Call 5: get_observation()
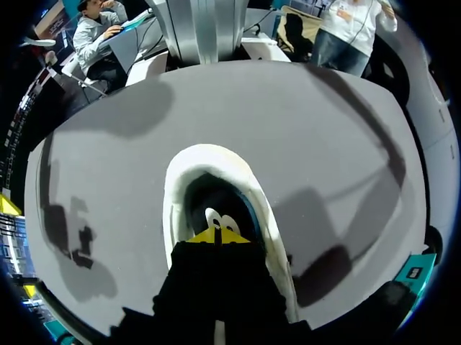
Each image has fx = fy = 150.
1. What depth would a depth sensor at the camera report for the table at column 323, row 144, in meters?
0.203 m
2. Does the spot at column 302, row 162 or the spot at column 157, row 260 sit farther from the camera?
the spot at column 302, row 162
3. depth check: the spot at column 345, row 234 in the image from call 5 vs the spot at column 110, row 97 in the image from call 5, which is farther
the spot at column 110, row 97 in the image from call 5
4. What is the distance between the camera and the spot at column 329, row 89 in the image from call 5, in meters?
0.240 m
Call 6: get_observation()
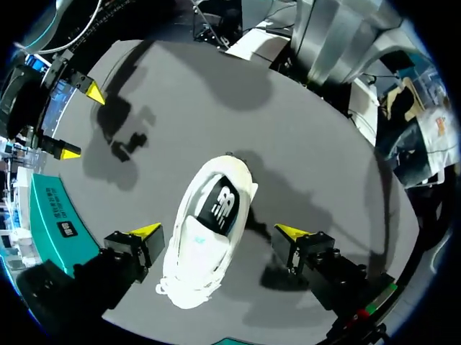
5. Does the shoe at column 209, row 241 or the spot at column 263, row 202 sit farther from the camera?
the spot at column 263, row 202
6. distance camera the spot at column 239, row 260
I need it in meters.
0.245 m
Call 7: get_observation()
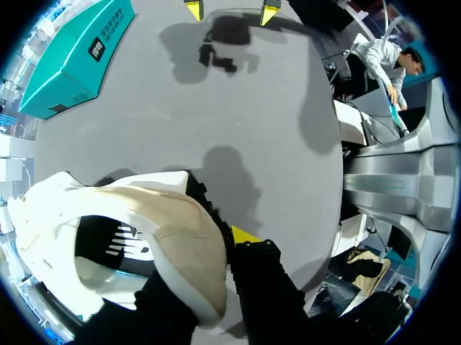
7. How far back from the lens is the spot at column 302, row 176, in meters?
0.297 m
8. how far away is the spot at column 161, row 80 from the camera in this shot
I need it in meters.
0.255 m
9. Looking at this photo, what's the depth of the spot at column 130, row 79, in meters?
0.243 m
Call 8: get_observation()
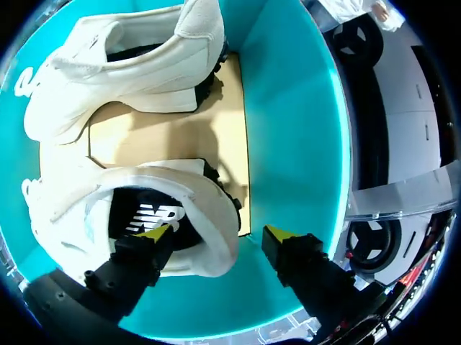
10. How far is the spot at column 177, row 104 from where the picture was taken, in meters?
0.146 m
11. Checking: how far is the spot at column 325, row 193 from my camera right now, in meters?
0.077 m
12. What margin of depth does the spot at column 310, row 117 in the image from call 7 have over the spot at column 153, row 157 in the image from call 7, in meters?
0.044 m
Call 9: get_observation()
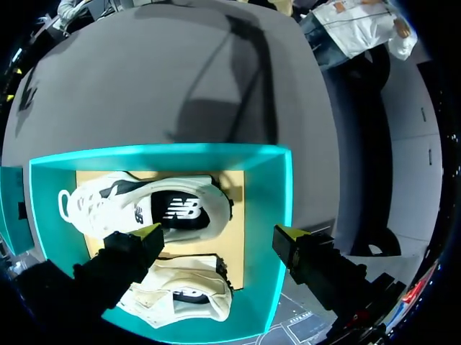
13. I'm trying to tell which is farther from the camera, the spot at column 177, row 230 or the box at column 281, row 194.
the spot at column 177, row 230
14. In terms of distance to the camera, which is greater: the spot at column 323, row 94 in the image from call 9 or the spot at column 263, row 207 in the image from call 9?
the spot at column 323, row 94 in the image from call 9
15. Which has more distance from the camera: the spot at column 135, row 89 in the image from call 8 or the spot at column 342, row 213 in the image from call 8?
the spot at column 135, row 89 in the image from call 8
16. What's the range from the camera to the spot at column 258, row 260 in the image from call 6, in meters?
0.242 m
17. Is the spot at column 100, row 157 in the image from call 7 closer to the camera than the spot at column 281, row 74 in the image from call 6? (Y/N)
Y
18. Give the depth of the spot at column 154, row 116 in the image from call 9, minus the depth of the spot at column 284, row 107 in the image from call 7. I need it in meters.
-0.041 m
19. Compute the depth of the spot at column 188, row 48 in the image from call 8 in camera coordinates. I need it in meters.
0.074 m
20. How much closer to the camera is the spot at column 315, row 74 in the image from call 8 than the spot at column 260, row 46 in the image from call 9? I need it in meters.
0.226 m
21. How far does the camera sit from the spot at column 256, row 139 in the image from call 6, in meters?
0.269 m
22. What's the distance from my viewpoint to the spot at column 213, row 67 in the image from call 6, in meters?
0.296 m
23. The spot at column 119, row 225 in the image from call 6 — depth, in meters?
0.271 m
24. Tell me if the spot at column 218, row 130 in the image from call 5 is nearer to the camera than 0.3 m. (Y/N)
Y
